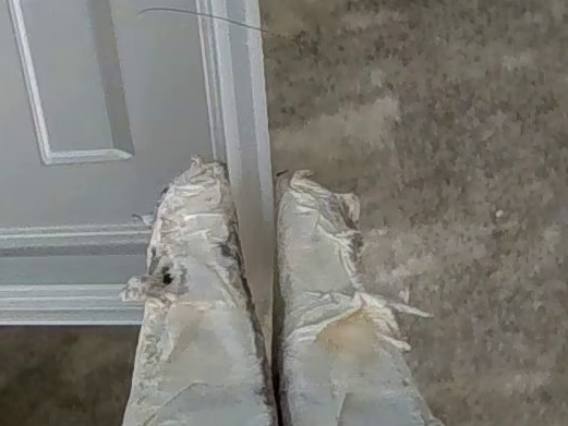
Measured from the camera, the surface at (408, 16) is 22.2 in away.
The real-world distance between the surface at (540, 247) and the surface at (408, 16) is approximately 8.2 in.
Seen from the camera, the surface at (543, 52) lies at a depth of 22.5 in.
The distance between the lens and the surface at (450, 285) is 22.8 in.
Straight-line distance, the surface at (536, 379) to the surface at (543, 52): 10.2 in.
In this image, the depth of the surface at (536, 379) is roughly 23.2 in.
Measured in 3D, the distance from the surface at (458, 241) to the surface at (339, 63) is 6.6 in.
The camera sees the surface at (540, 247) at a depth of 23.0 in.
